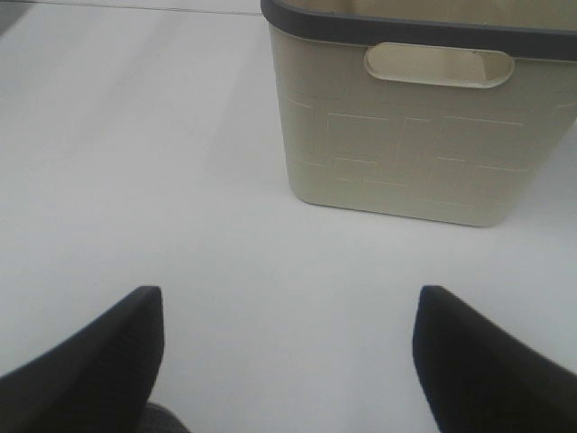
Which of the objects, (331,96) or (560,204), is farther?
(560,204)

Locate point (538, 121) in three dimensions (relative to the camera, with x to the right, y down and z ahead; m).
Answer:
(0.172, -0.055, 0.313)

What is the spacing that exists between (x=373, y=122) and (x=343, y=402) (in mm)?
212

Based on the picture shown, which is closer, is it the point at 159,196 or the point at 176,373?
the point at 176,373

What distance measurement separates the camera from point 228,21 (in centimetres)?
70.1

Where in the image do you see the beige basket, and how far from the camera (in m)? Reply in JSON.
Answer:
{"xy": [406, 153], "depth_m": 0.364}

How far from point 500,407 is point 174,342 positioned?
33.2 centimetres

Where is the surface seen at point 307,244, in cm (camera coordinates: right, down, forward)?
(1.8, 4.2, 43.1)

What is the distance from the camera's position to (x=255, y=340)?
373 millimetres

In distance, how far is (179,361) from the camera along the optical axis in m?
0.363

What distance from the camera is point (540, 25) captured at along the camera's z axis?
39.7 cm

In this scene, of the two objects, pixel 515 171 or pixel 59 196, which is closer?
pixel 515 171

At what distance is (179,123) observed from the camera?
0.547 metres

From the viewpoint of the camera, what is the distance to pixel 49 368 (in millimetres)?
78

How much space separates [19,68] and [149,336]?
0.659 metres

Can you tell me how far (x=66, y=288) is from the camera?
16.07 inches

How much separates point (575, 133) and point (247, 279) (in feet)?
1.346

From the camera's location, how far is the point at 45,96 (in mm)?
585
